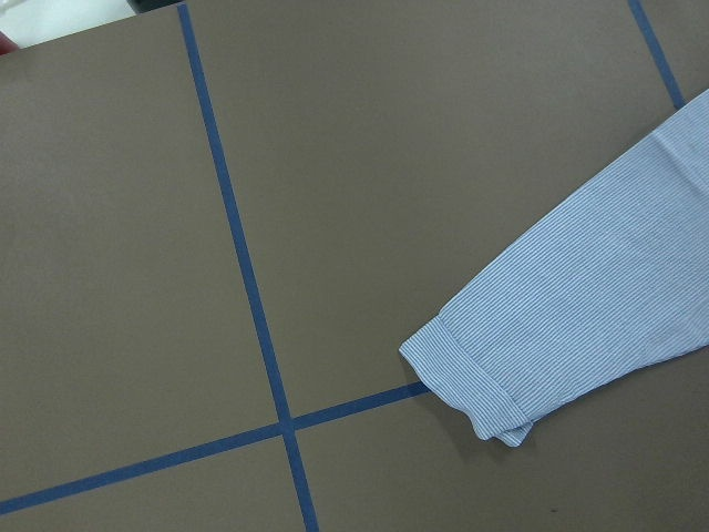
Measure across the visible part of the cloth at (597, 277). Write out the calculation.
Real size ≈ 14.7 cm
Edges: (548, 214), (662, 361)
Size in the image = √((662 − 548)² + (361 − 214)²) = 186 px
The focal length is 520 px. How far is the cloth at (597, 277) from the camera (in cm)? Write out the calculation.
Depth = focal length × real size ÷ size in the image = 520 × 14.7 ÷ 186 = 41.1 cm
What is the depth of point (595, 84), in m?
0.455
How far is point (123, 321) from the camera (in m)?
0.435
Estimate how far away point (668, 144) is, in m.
0.440
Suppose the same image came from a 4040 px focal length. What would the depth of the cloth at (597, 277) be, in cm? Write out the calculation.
Depth = focal length × real size ÷ size in the image = 4040 × 14.7 ÷ 186 = 319.3 cm
